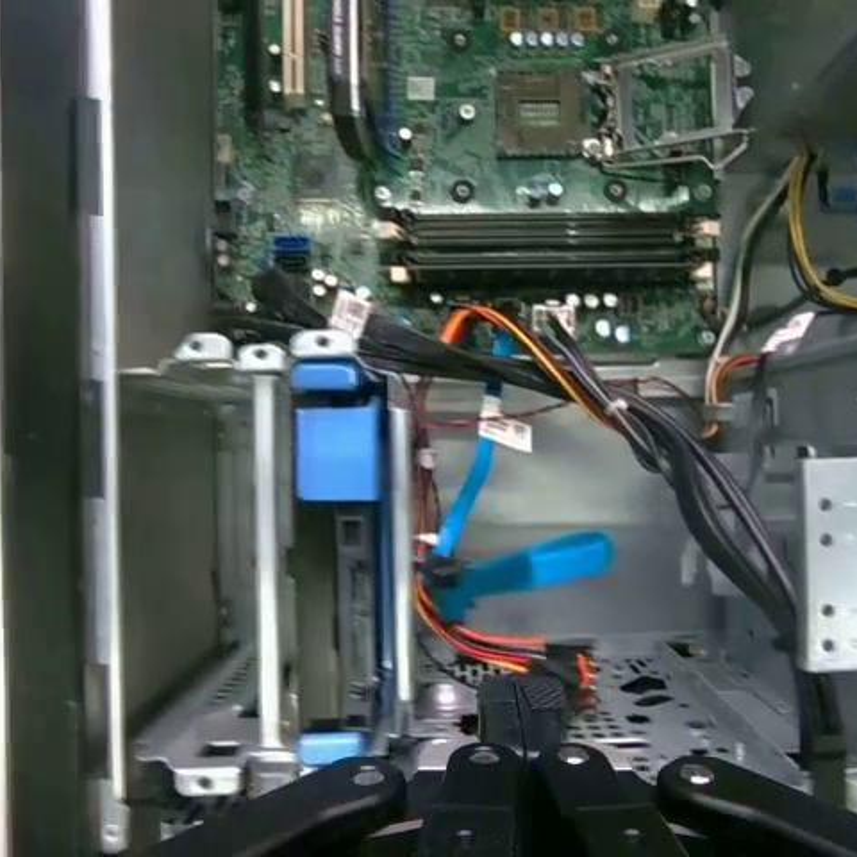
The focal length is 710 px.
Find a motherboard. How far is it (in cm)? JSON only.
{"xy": [425, 156], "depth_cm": 34.4}
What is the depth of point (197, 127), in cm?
31.6
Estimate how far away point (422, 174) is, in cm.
34.4
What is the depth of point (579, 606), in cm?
36.1
